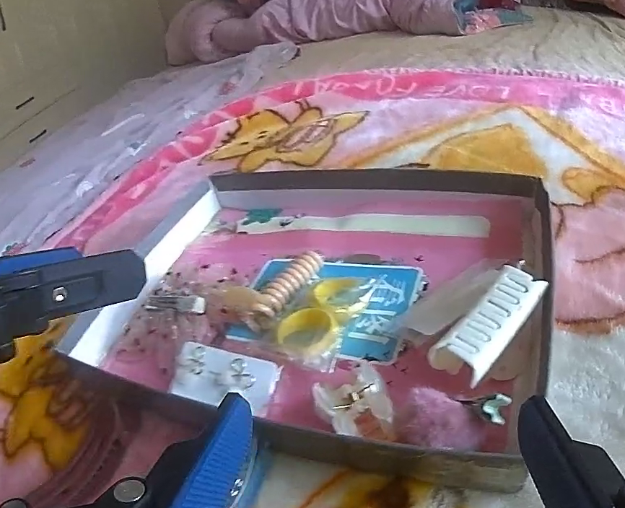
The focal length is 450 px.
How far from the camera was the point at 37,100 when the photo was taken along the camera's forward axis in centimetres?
197.2

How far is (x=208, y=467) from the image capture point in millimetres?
90

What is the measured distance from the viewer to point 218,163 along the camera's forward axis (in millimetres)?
550

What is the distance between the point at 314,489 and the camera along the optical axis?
0.632 feet

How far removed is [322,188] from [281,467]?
242 mm

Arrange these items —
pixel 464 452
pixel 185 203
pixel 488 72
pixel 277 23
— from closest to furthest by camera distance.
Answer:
pixel 464 452 < pixel 185 203 < pixel 488 72 < pixel 277 23

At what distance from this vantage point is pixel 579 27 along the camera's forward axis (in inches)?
37.32

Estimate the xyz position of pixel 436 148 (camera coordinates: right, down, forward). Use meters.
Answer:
(0.127, -0.113, 0.445)

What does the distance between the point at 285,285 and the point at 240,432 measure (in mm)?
189

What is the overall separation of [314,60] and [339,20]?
0.296 metres

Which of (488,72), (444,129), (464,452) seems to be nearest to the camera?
(464,452)

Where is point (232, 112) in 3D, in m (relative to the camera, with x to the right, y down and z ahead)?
(-0.130, -0.221, 0.663)

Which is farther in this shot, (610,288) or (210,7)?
(210,7)

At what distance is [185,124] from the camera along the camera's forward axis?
0.809 meters

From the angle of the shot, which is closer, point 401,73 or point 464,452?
point 464,452

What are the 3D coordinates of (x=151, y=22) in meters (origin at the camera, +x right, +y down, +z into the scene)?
(-1.124, -1.536, 2.540)

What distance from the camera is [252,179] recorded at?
408 millimetres

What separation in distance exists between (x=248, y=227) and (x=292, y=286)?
11.8cm

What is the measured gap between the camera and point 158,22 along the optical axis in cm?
258.8

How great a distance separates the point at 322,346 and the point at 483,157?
28.0cm

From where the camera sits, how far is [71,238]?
0.503 m

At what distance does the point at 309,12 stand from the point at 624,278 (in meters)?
1.295

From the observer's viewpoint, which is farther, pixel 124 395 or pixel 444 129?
pixel 444 129
